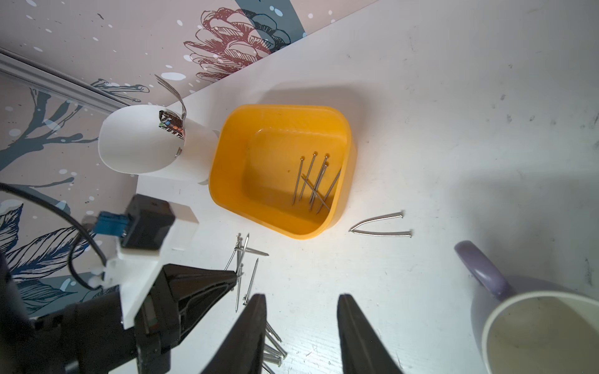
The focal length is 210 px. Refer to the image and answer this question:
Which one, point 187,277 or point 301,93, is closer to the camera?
point 187,277

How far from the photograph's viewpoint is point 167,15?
0.396 meters

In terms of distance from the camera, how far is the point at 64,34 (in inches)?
17.21

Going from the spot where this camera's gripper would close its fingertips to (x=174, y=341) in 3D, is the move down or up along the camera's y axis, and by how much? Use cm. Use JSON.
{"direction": "down", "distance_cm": 6.8}

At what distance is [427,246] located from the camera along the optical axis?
24.8 centimetres

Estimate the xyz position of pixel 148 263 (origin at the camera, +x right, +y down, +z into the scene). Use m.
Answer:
(-0.115, 0.056, 0.160)

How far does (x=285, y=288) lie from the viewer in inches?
13.01

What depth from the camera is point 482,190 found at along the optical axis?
9.11 inches

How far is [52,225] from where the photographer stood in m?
0.531

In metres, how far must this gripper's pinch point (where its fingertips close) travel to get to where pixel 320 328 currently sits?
0.243

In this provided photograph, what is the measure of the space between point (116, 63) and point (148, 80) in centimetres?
6.8

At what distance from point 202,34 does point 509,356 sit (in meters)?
0.627

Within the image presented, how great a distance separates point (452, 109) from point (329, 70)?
0.632ft

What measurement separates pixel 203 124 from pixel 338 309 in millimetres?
524

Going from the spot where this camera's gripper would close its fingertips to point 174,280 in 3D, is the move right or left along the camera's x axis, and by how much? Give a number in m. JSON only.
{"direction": "left", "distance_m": 0.117}

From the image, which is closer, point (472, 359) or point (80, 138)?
point (472, 359)

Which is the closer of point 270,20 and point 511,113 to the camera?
point 511,113

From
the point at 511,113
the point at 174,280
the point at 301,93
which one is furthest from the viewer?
the point at 301,93

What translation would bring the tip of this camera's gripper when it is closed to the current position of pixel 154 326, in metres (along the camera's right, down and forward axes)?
(-0.114, 0.053, 0.070)

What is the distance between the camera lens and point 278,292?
0.335m

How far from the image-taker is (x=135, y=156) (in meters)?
0.377

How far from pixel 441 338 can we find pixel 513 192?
16.3cm

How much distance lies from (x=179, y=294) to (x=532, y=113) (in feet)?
1.278

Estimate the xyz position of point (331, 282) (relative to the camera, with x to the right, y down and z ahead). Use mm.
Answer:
(45, 129, 297)

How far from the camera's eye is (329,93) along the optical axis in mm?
349

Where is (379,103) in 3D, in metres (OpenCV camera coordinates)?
(0.116, -0.109, 0.305)

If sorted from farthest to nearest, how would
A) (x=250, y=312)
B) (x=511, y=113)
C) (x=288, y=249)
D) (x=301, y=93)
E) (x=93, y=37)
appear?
(x=93, y=37) → (x=301, y=93) → (x=288, y=249) → (x=511, y=113) → (x=250, y=312)
